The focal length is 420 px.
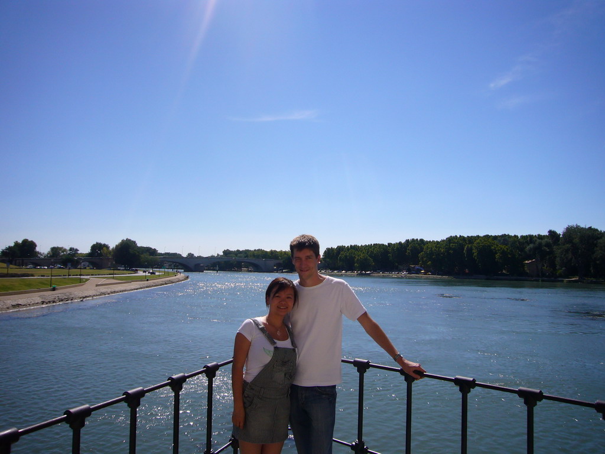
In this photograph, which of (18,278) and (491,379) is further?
(18,278)

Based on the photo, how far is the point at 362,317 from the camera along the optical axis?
3.53 meters

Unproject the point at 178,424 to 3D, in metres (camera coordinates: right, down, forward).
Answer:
(-1.06, 1.68, 3.57)

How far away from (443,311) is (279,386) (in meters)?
37.7

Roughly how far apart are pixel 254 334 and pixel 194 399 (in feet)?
40.2

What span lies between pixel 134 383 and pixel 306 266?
1376cm

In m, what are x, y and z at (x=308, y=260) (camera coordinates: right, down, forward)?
(0.05, 0.28, 3.52)

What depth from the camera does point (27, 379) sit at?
605 inches

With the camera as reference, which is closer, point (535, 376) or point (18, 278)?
point (535, 376)

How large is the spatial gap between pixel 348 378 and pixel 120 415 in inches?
334

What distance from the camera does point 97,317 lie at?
32.2 meters

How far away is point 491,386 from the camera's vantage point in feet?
10.1

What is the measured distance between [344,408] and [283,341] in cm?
1112

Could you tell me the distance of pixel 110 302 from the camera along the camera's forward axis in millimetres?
43500

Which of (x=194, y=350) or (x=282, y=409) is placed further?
(x=194, y=350)

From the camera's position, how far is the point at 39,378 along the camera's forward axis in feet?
51.2

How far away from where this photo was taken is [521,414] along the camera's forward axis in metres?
13.4

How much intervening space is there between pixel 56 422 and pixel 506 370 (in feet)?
61.4

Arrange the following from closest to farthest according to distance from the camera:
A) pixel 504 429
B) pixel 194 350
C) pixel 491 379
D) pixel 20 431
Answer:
pixel 20 431 → pixel 504 429 → pixel 491 379 → pixel 194 350

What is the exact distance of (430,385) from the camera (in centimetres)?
1617

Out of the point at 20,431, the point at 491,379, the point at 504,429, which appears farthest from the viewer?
the point at 491,379

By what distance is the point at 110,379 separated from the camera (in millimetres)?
15414

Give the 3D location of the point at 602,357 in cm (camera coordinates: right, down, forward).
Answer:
(1475, 640, 2064)
